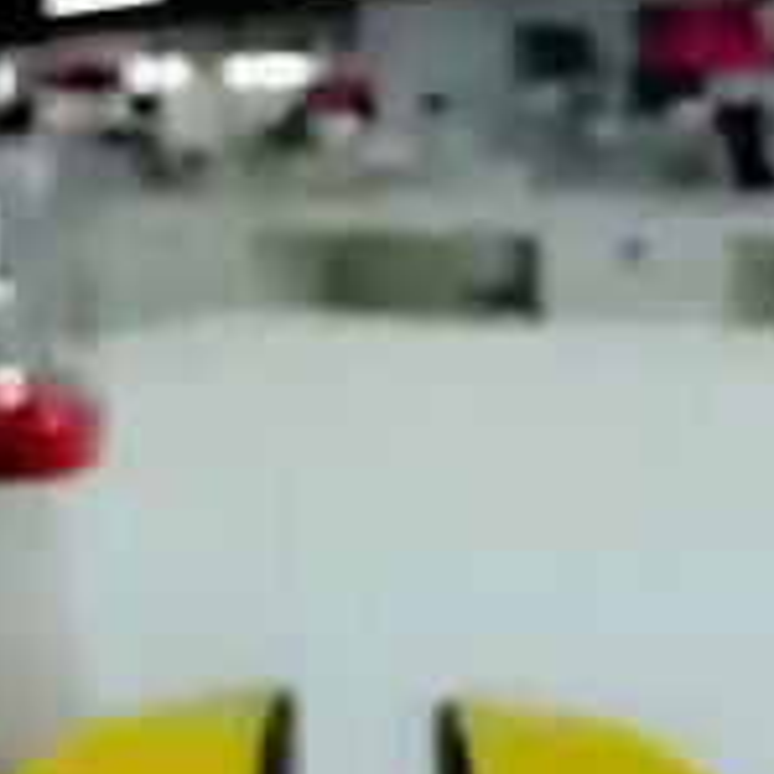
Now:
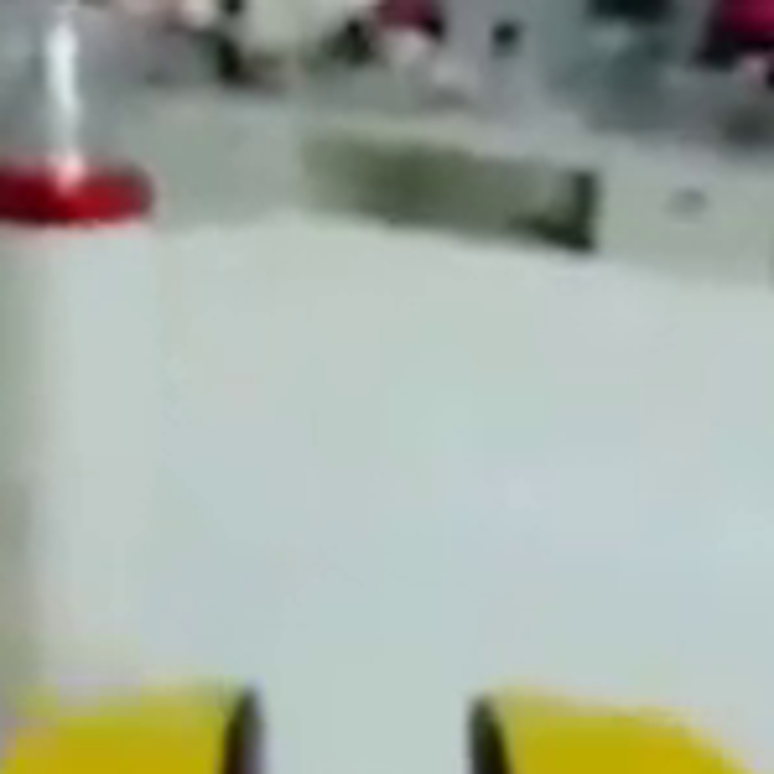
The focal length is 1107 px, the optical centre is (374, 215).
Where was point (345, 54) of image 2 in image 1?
[278, 142]
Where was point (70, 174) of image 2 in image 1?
moved
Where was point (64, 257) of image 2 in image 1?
moved
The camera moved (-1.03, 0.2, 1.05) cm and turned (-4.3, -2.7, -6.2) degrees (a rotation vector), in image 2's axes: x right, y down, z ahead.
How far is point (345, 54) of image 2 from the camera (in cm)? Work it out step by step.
Same point in image 1: (278, 142)
Lens distortion: small
Corrected for the turn = (278, 142) rotated by (4.3, 2.7, 6.2) degrees = (343, 51)
Parallax in y = 51 - 54 = -3 px, too small to triangulate
Estimated depth: about 502.9 cm
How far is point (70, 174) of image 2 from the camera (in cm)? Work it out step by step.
Same point in image 1: it moved, so can't triangulate
Estimated depth: about 22.4 cm
